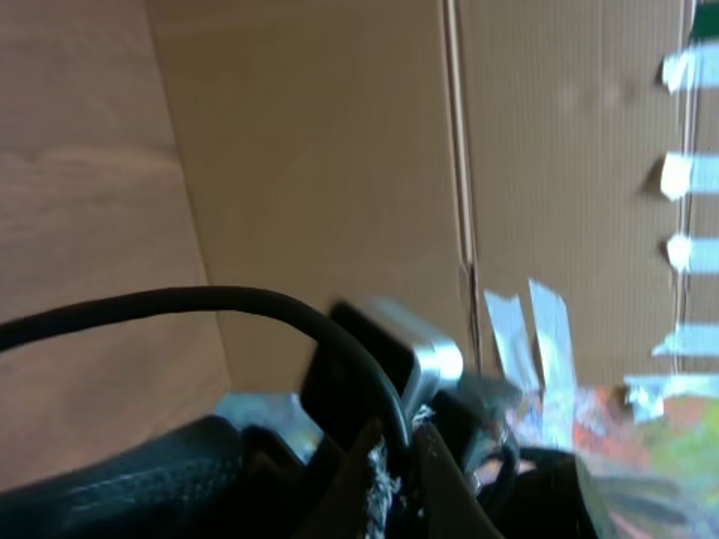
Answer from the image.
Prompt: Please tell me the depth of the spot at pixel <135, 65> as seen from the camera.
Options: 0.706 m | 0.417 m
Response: 0.706 m

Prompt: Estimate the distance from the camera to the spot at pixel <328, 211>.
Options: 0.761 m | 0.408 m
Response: 0.761 m

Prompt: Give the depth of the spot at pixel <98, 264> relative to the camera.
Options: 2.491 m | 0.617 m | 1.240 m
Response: 0.617 m

